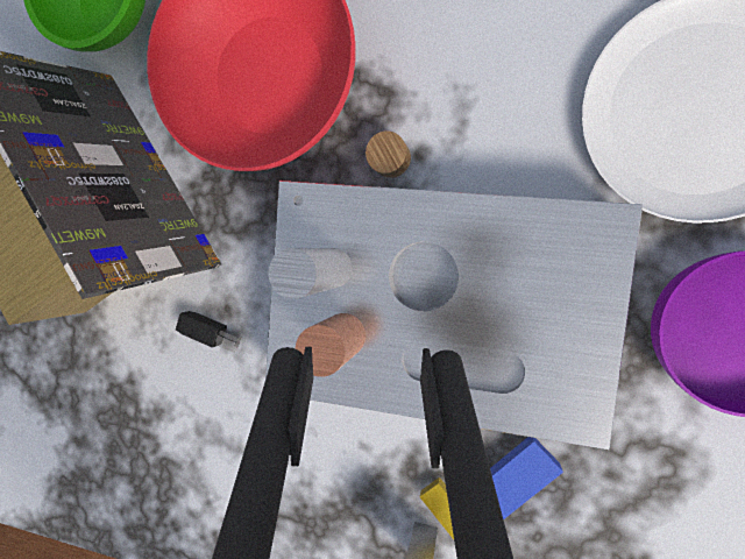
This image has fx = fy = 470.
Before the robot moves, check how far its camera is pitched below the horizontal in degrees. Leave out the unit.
77
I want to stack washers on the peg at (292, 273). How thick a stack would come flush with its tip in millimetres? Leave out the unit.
66
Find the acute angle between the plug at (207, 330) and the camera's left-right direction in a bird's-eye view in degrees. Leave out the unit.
20
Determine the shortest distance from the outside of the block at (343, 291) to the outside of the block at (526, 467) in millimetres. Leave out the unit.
13
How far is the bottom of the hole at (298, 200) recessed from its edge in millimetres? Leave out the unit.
3
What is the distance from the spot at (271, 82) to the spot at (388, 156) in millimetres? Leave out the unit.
103
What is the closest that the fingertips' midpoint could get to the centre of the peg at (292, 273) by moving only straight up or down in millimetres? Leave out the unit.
58
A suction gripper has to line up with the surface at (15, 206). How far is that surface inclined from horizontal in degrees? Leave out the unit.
0
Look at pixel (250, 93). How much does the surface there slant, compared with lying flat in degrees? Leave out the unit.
0
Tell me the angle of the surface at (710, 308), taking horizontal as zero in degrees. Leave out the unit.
0
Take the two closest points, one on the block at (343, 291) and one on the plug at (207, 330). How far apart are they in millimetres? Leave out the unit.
36
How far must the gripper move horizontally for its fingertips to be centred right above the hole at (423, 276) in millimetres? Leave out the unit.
17
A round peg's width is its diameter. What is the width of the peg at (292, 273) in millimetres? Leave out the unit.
24
